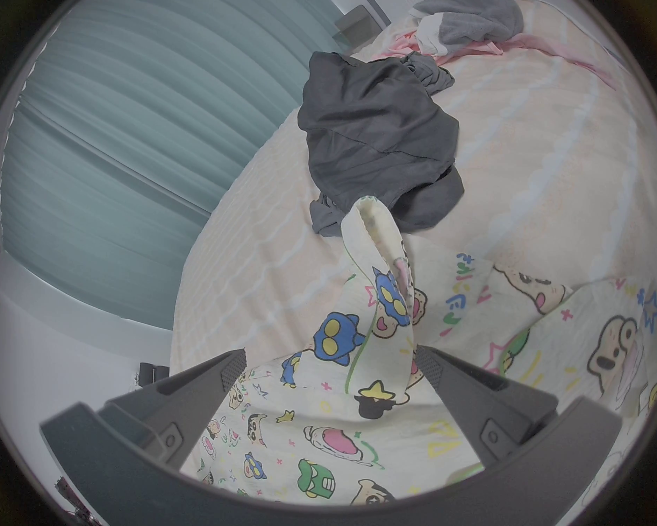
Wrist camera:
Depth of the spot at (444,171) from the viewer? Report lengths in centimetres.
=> Maybe 13.3 centimetres.
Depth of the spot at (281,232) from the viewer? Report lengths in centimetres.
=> Maybe 28.7 centimetres.
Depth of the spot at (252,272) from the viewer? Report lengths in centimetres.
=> Maybe 30.7 centimetres.
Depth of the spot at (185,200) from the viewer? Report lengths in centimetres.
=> Maybe 102.7 centimetres.
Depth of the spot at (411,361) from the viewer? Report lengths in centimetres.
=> Maybe 9.8 centimetres.
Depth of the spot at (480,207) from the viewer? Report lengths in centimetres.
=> Maybe 11.7 centimetres.
